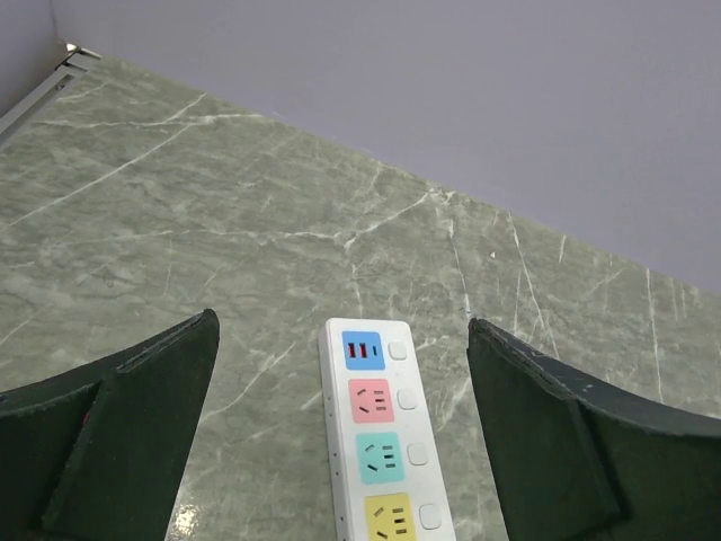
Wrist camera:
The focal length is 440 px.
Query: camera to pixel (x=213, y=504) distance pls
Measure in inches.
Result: 11.5 in.
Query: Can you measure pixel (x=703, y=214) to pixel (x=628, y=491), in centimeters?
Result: 66.9 cm.
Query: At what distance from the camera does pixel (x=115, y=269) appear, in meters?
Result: 0.360 m.
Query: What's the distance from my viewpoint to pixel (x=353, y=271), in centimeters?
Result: 44.8 cm.
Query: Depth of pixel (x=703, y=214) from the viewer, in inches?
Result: 22.6 in.
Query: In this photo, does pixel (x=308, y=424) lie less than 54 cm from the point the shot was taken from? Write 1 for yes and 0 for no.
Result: 1
